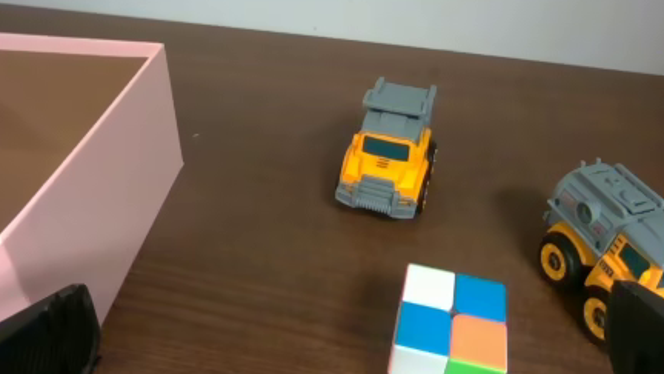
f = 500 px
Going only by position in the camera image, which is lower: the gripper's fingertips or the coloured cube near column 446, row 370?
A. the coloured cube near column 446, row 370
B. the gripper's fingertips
A

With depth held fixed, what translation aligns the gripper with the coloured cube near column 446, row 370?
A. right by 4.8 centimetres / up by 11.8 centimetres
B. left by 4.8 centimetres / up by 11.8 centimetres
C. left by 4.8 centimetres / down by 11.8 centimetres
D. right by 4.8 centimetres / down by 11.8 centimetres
D

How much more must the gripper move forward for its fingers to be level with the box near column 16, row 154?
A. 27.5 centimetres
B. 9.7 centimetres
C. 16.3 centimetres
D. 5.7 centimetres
A

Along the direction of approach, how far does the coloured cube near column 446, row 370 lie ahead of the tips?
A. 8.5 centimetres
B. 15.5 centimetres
A

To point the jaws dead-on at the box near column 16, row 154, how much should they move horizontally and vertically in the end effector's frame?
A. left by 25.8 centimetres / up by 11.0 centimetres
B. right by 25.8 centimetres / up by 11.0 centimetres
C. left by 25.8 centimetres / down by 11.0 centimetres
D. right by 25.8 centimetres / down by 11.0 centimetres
C

